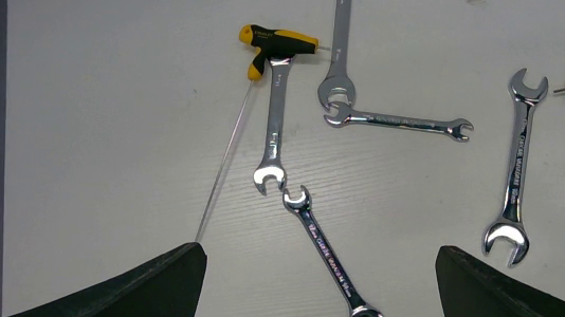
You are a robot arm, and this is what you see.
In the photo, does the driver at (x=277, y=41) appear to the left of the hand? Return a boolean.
true
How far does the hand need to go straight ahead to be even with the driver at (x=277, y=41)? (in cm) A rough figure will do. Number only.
28
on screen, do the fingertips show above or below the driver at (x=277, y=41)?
below
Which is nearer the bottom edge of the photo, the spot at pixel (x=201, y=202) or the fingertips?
the fingertips
